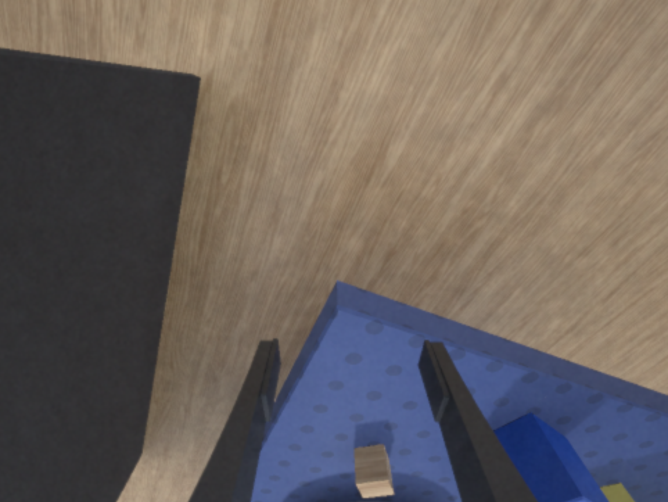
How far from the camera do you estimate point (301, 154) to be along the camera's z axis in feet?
2.452

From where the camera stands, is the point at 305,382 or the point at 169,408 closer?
the point at 305,382

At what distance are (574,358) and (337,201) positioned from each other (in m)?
1.164

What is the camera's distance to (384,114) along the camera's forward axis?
699 millimetres

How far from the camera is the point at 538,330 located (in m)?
1.054

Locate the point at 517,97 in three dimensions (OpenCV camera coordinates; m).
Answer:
(0.444, -0.372, 0.679)

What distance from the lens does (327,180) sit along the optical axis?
2.564 feet

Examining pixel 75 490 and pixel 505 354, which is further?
pixel 75 490

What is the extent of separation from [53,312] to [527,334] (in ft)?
4.454

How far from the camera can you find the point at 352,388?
209mm

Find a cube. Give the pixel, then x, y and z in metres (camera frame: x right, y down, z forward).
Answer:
(553,470), at (0.151, 0.150, 0.191)

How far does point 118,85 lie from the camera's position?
42.4 cm

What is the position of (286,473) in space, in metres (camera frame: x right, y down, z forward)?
(-0.047, 0.217, 0.274)

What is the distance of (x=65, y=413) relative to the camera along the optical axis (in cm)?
61.1

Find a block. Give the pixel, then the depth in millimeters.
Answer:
(373, 472), 230 millimeters

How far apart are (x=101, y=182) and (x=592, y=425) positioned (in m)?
0.690

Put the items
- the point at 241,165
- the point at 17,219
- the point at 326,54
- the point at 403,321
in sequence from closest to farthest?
the point at 403,321 < the point at 17,219 < the point at 326,54 < the point at 241,165

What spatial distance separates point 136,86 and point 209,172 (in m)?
0.314

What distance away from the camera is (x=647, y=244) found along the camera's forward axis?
2.863 ft
